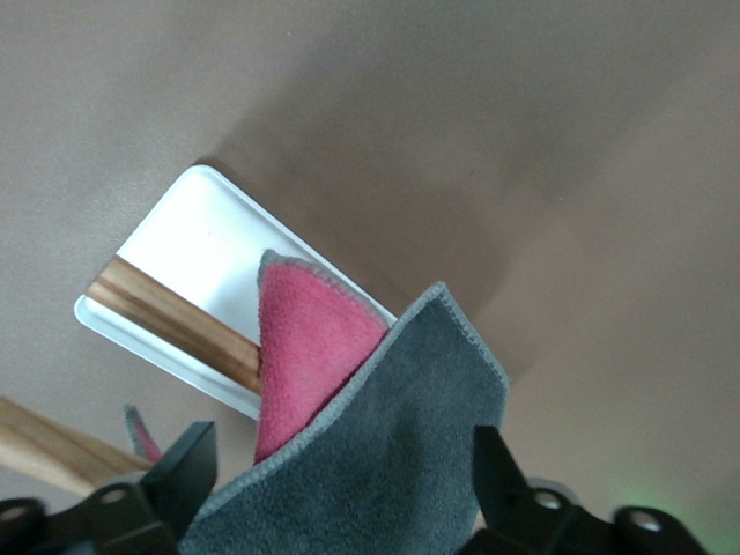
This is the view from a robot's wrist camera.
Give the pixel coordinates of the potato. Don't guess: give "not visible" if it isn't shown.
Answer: not visible
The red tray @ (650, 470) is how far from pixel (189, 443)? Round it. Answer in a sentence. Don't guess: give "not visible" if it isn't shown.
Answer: not visible
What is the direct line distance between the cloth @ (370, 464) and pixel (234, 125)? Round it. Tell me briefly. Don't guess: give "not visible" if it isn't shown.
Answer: Looks like 16cm.
